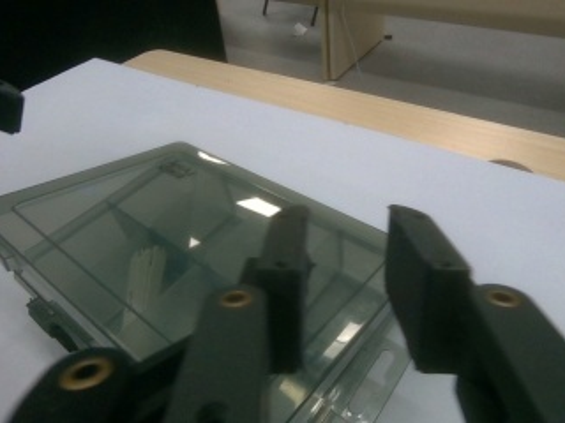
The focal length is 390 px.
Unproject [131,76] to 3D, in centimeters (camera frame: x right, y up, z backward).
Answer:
(-19.2, 17.3, -50.6)

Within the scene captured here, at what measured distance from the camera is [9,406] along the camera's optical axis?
8.62 inches

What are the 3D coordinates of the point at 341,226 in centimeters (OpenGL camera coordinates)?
(3.4, -0.9, -21.9)

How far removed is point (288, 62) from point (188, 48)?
2.697 feet

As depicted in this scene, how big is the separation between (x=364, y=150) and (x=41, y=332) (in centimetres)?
27.2

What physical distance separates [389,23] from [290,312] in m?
2.61

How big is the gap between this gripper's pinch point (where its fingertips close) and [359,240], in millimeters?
105

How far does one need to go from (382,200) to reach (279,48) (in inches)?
83.24

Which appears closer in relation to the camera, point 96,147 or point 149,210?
point 149,210

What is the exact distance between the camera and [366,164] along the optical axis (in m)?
0.32

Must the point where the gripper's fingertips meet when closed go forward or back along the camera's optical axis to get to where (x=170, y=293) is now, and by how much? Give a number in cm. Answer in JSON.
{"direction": "forward", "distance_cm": 9.9}

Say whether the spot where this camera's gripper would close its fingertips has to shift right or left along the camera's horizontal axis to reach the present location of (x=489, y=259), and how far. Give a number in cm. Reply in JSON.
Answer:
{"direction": "right", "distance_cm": 11.8}

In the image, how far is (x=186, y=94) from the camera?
45.4 cm

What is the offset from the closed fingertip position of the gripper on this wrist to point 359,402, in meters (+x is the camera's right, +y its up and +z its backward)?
(0.021, -0.091, -0.081)

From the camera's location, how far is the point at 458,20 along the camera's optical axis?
1.38 metres

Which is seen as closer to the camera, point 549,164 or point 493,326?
point 493,326

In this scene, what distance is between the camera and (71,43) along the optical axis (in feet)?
3.46

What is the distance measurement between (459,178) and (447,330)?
25.4 cm

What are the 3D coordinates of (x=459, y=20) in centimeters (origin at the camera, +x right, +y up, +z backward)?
(66.2, 71.6, -137.7)

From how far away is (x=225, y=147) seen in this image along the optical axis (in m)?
0.37

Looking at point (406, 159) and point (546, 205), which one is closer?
point (546, 205)

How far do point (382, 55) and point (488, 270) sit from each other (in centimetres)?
202.6

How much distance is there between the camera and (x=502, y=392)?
52 millimetres

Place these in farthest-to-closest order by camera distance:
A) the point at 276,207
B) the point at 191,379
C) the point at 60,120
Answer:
1. the point at 60,120
2. the point at 276,207
3. the point at 191,379

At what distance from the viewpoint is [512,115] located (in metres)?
1.52

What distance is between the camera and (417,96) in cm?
169.5

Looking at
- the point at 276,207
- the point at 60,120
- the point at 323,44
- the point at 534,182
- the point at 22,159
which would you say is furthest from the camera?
the point at 323,44
